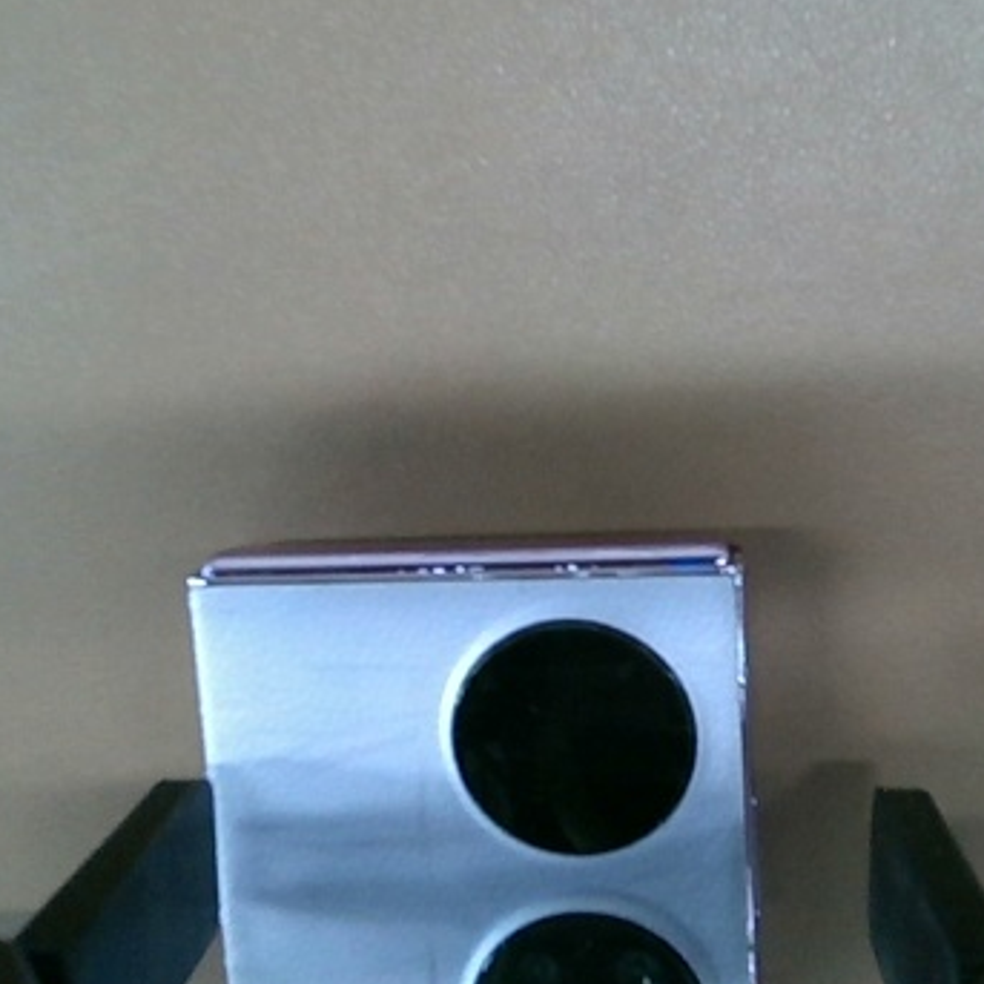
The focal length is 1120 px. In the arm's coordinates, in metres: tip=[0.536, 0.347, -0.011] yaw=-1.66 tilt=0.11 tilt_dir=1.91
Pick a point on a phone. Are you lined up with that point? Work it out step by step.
Phone: at (477, 750)
Where the gripper would land: (547, 811)
Gap right in the picture ≈ -0.006 m
Gap up in the picture ≈ 0.019 m
Picture right, in the arm's axes = (cos(yaw), sin(yaw)) = (cos(-1.66), sin(-1.66)) = (-0.089, -0.996)
Picture up, in the arm's axes = (-sin(yaw), cos(yaw)) = (0.996, -0.089)
Move = gap right × picture right + gap up × picture up = -0.006 × (-0.089, -0.996) + 0.019 × (0.996, -0.089) = (0.019, 0.004) m
Target = tip + move = (0.536, 0.347) + (0.019, 0.004) = (0.555, 0.351) m
Length of the move = √(0.019² + 0.004²) = 0.019 m
Lined up (within 0.02 m)? 0.019 < 0.02, so yes
